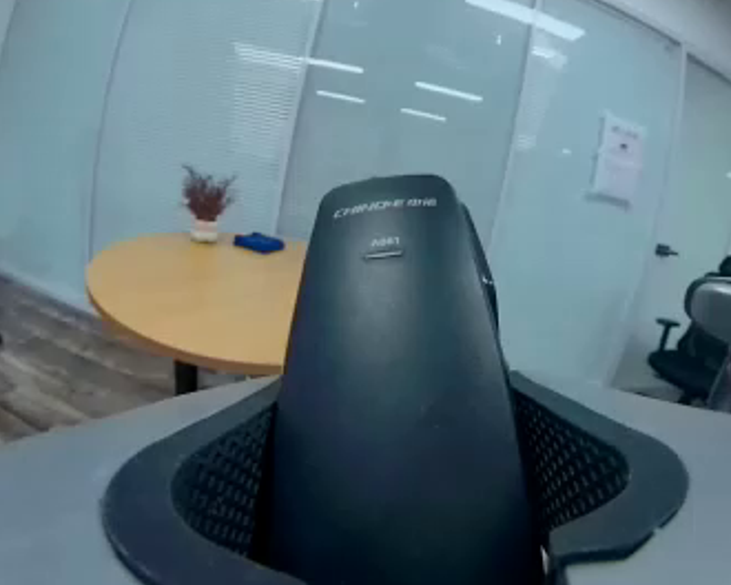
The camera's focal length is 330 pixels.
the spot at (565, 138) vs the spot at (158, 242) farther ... the spot at (565, 138)
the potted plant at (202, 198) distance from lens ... 1.1 meters
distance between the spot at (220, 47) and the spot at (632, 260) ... 2.6 meters
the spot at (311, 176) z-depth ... 1.5 meters
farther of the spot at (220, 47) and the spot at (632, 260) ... the spot at (632, 260)
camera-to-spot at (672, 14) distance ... 1.1 meters
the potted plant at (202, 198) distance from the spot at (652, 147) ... 2.3 meters
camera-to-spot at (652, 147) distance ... 1.4 meters
